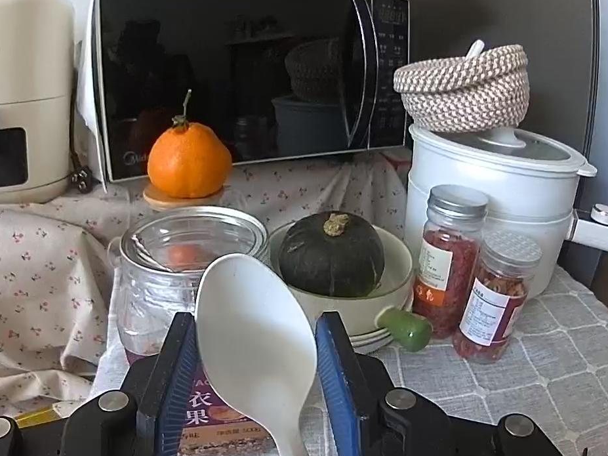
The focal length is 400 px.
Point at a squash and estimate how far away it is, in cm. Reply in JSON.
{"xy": [330, 252], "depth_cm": 34.8}
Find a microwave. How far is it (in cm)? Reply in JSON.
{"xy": [287, 60], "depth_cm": 50.1}
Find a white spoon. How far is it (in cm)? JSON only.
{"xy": [254, 332], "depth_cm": 14.5}
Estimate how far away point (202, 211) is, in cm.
26.5
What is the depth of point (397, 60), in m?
0.557
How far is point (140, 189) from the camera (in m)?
0.510
